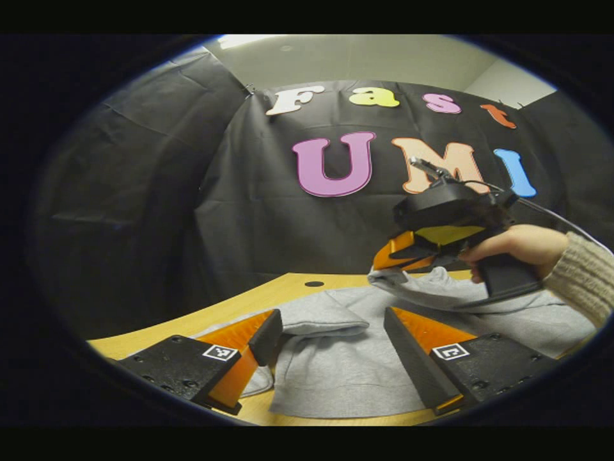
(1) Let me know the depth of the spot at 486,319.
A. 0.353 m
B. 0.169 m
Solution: B.
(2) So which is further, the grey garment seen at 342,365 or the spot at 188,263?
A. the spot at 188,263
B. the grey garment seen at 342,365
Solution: A.
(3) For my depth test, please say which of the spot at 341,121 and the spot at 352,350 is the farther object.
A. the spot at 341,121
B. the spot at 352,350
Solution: A.
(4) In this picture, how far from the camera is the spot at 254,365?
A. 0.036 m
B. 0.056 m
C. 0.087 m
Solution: C.
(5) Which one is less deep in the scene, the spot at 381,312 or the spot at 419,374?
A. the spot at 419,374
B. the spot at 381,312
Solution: A.
